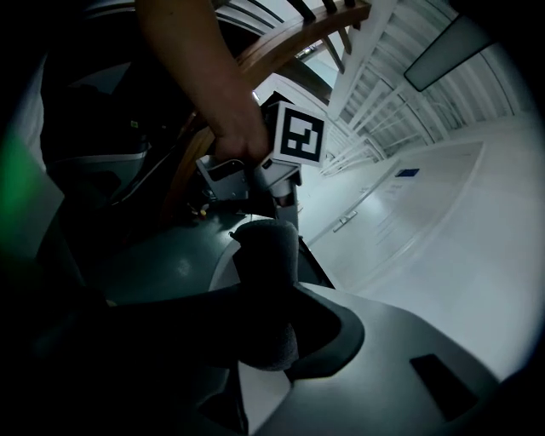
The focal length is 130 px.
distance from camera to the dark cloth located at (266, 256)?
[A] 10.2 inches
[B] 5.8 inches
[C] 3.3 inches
C
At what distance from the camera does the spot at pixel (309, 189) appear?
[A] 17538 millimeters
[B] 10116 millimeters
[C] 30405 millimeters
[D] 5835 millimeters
D
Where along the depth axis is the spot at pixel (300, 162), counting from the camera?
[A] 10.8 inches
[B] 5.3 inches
B
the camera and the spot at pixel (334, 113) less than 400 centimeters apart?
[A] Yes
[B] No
A
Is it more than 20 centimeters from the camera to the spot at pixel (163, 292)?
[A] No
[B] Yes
B
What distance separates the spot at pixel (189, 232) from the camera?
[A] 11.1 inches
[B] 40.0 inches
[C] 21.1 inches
B
